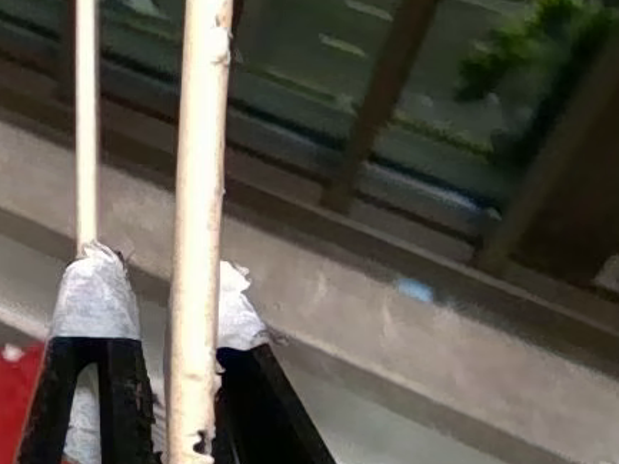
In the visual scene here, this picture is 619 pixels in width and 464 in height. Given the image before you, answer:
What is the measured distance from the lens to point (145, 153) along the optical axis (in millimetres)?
813

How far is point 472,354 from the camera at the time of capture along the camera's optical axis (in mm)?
796

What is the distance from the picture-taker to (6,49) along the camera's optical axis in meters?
0.834

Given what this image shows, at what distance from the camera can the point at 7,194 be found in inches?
31.58

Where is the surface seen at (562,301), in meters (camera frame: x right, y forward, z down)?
(0.188, 0.792, 0.056)

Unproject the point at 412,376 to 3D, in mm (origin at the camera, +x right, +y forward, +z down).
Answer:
(77, 772, 115)

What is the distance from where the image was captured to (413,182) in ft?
2.704

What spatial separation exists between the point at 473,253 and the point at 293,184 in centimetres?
15.4

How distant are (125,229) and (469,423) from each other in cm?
32.2

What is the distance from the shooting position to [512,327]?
80.6 centimetres

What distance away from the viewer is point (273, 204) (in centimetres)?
81.0

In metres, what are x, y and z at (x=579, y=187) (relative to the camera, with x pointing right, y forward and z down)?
(0.187, 0.747, -0.030)

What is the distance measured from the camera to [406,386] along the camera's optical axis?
76.7cm

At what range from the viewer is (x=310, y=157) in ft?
2.710
